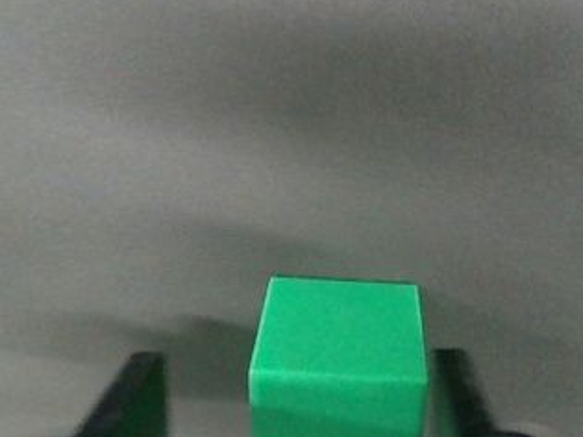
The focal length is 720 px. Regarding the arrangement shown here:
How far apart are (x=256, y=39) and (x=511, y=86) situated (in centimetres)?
5.4

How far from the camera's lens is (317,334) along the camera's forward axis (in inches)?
6.10

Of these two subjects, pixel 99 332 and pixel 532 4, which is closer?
pixel 532 4

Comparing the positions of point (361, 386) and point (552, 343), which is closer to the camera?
point (361, 386)

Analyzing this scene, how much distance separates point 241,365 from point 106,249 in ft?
0.146

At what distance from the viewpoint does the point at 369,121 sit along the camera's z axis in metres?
0.152

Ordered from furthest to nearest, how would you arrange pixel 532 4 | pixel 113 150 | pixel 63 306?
pixel 63 306 > pixel 113 150 > pixel 532 4

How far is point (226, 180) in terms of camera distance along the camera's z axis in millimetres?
162

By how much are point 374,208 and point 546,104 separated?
0.144 ft

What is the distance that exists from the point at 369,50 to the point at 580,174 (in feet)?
0.177

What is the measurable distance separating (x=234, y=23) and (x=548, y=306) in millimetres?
98

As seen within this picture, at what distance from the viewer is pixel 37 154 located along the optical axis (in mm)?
164

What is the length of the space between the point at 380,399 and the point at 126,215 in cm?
7.0

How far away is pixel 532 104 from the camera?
0.147 meters

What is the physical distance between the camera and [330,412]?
146 millimetres

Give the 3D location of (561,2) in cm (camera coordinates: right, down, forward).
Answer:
(5.4, -4.3, 13.6)

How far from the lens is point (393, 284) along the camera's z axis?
6.73 inches

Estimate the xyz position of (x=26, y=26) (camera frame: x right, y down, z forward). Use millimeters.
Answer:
(-55, -40, 151)

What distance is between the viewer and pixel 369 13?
142 millimetres

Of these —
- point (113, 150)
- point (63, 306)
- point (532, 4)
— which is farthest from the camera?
point (63, 306)

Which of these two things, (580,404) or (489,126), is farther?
(580,404)

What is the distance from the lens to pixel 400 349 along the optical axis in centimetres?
15.1

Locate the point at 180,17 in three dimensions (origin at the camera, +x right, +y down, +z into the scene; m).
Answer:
(-0.023, -0.041, 0.146)
